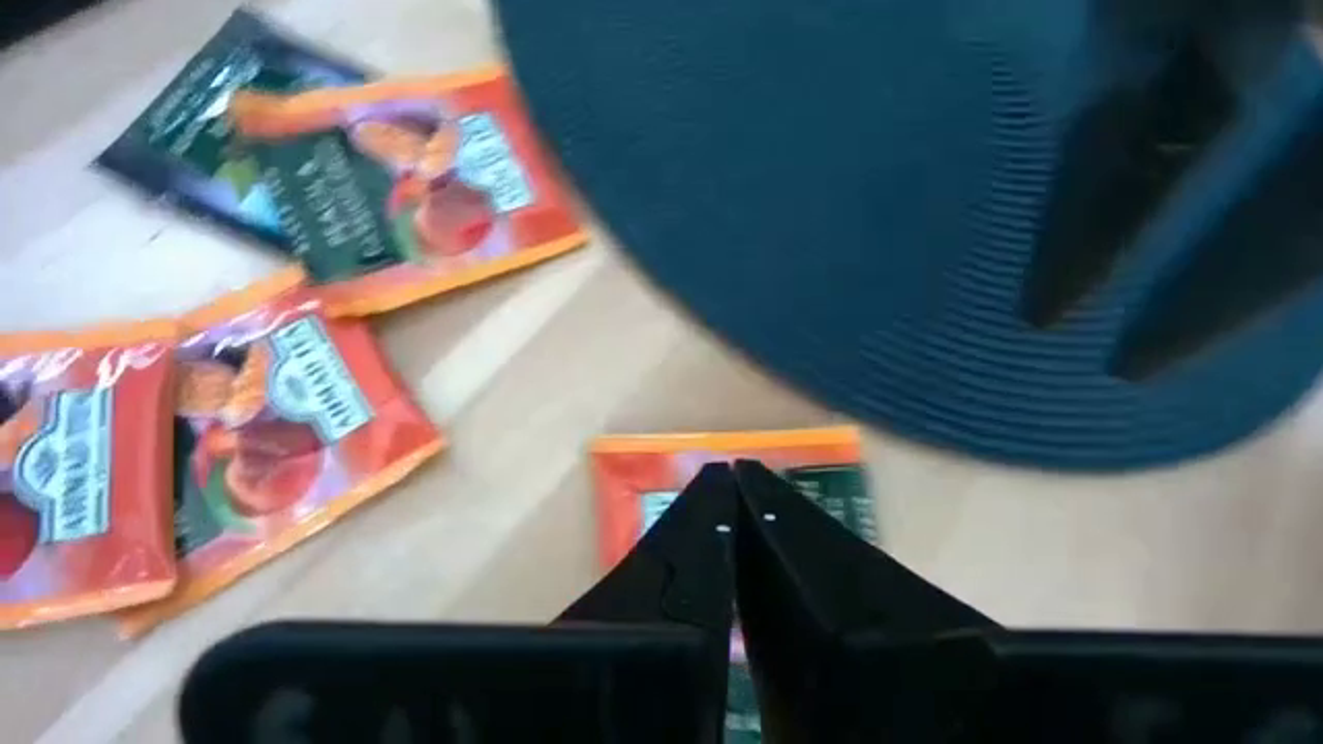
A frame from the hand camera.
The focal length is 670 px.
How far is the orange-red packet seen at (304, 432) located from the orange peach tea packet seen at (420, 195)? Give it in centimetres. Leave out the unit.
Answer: 7.1
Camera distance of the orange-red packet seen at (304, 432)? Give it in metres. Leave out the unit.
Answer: 0.158
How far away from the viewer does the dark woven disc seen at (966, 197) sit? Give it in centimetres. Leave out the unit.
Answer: 23.0
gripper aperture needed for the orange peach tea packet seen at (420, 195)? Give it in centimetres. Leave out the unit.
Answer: 7.4
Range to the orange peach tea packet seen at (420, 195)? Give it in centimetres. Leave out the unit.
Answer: 18.3
